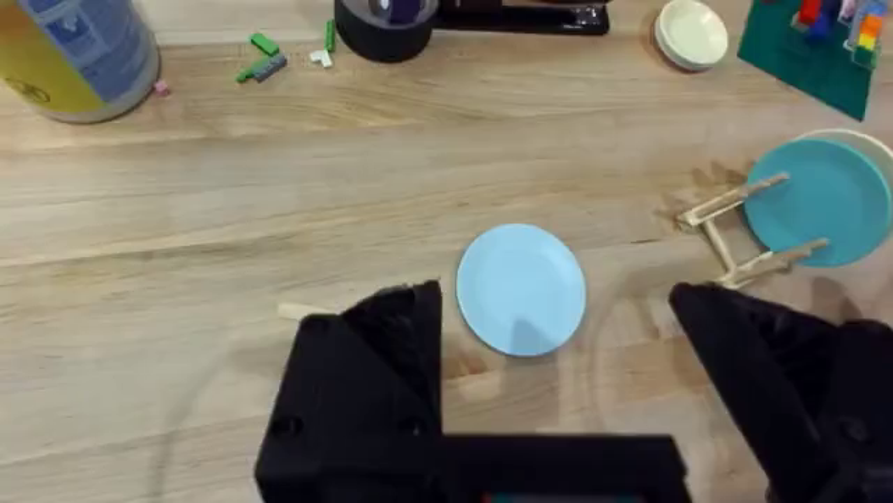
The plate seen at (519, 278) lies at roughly 44.2cm from the camera.
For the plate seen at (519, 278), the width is 11.5cm.
